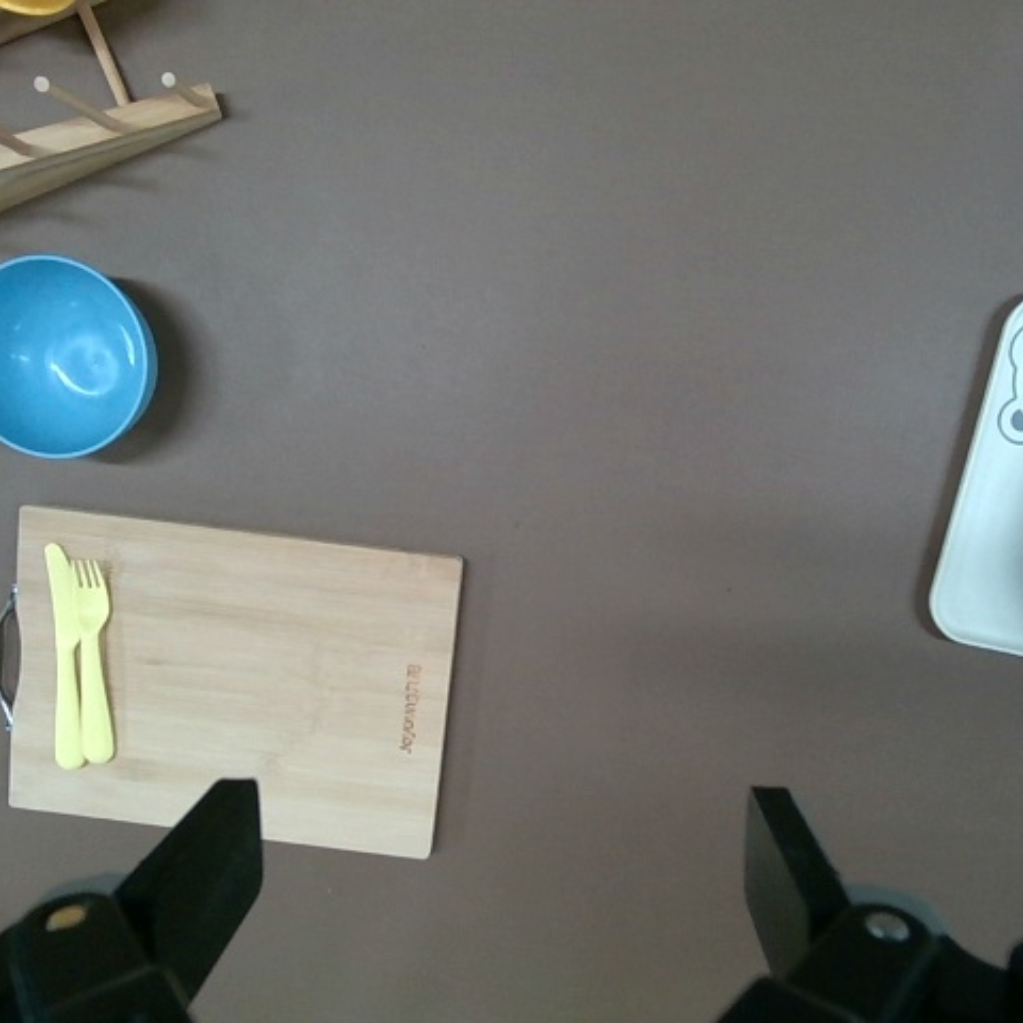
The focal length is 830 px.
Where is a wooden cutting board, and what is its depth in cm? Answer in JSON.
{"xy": [282, 661], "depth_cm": 62.0}
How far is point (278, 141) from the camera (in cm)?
58.3
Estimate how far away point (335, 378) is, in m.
0.605
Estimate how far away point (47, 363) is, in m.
0.587
